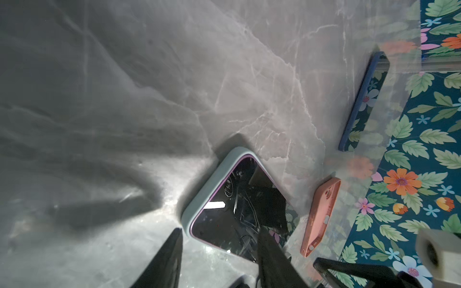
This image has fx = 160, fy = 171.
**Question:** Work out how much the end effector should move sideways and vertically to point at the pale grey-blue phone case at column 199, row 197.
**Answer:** 1.5 centimeters left; 0.5 centimeters up.

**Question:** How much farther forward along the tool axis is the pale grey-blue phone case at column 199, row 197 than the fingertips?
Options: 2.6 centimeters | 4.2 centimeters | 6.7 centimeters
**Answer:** 2.6 centimeters

